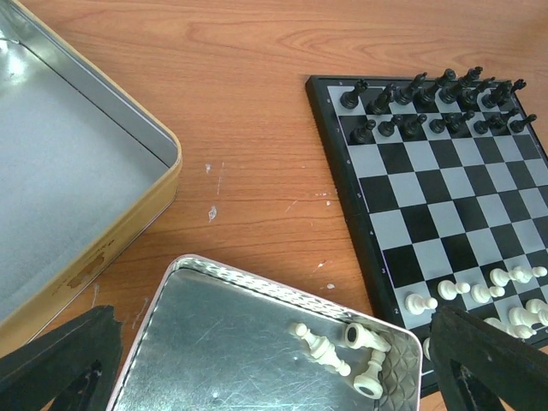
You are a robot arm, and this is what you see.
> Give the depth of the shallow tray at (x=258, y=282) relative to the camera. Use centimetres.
Somewhere near 21.6 cm.
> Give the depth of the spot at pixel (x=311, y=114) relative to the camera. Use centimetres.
Somewhere near 32.0 cm.
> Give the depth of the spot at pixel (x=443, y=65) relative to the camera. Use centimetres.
Somewhere near 41.0 cm.
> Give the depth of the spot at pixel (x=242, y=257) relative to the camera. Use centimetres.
Somewhere near 25.3 cm.
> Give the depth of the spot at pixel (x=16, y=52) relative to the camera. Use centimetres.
Somewhere near 25.1 cm.
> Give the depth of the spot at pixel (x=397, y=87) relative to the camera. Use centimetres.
Somewhere near 34.6 cm.
